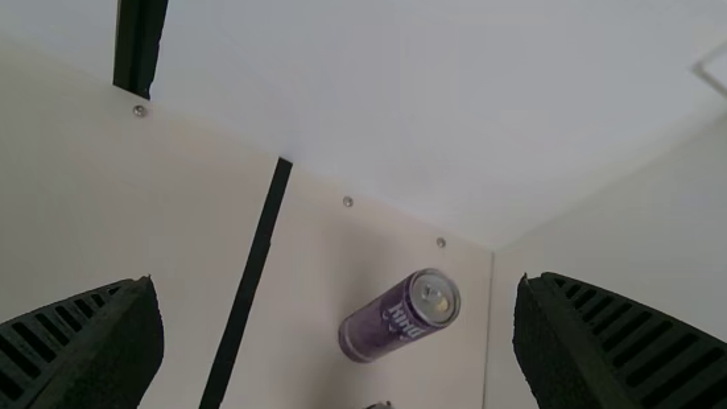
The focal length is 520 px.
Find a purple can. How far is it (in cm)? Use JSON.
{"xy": [420, 306], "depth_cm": 45.5}
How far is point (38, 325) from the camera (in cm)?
8.9
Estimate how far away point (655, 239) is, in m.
0.493
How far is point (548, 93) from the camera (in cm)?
48.7
